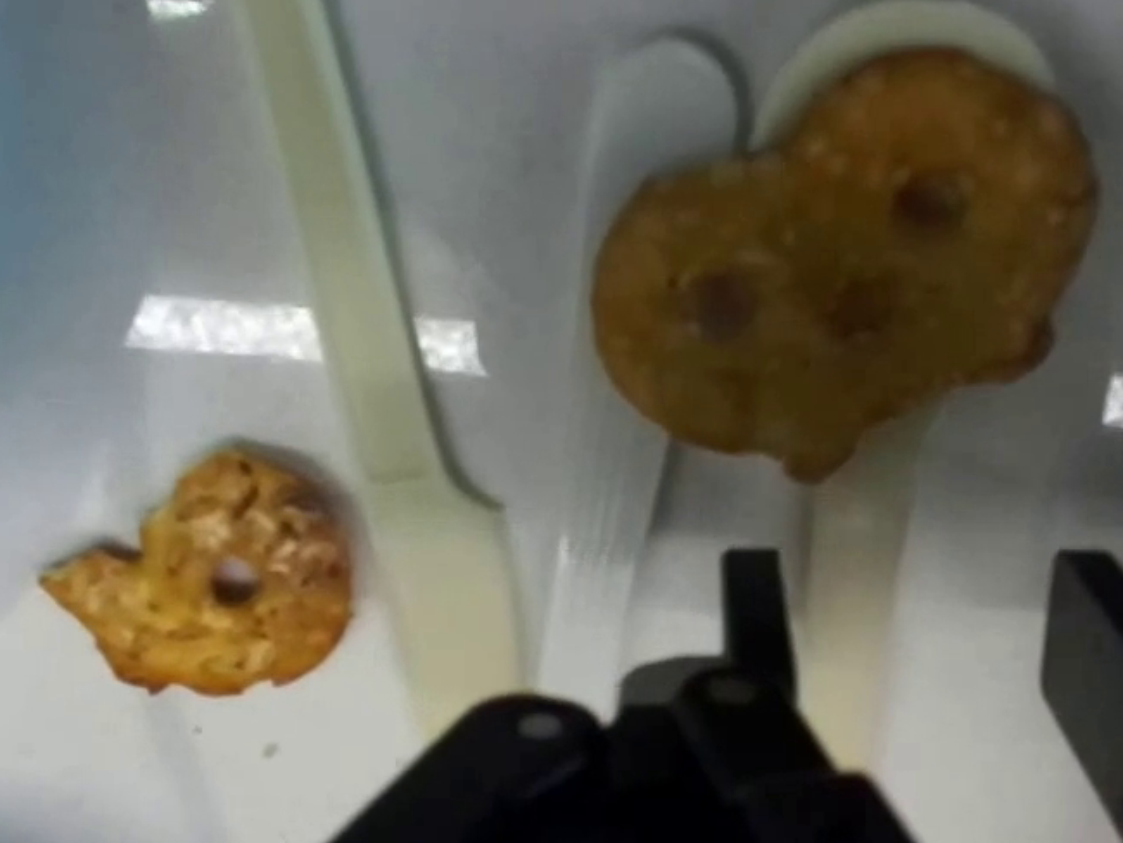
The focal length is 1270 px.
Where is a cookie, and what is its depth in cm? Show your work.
Location: (215, 614)
Edge pixels: (159, 509), (284, 683)
Size in the image = sqrt((284 - 159)^2 + (683 - 509)^2) = 214 px
Physical size: about 3.0 cm
Distance = focal length * physical size / size in the image = 1270 * 3.0 / 214 = 17.8 cm
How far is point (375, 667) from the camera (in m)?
0.184
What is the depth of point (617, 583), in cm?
17.7
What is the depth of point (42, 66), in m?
0.146
